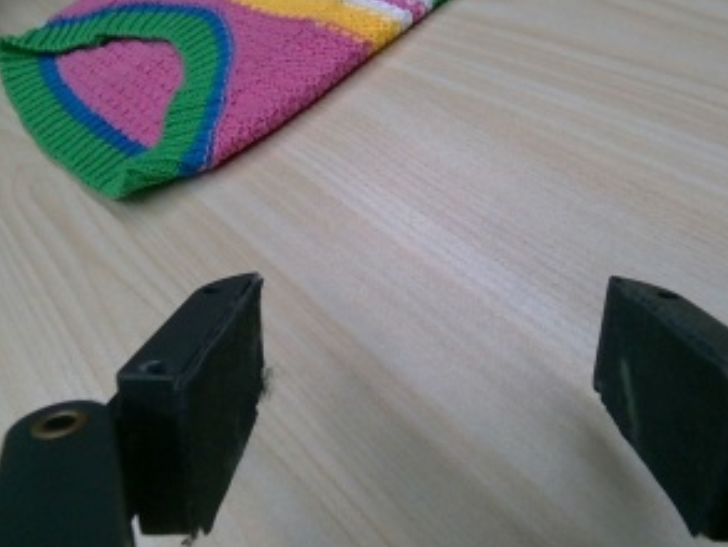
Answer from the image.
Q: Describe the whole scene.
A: Two black gripper fingers reach in from the left and right over a pale surface with a wood-grain pattern. A colourful knitted item with green, blue, pink, yellow and white areas lies at the upper left. The space between the fingers is empty.
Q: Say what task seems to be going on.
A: The open gripper may be about to handle the knitted item, but it isn't holding anything yet.
Q: Say whether point (679, 399) sits closer to the lens than point (391, 381) does. Yes or no?
A: Yes
Q: Is distance camera to point (185, 175) smaller than 300 millimetres? Yes or no?
A: Yes
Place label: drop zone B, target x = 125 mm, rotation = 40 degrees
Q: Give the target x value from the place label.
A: 125 mm
Q: Which is the more faraway one, point (460, 83) or point (279, 510)?
A: point (460, 83)
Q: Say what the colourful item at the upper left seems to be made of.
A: It seems to be made of knitted yarn.
Q: Checking: how far is the point at (135, 108) from my camera right now, in mm? Leave out the unit.
A: 210
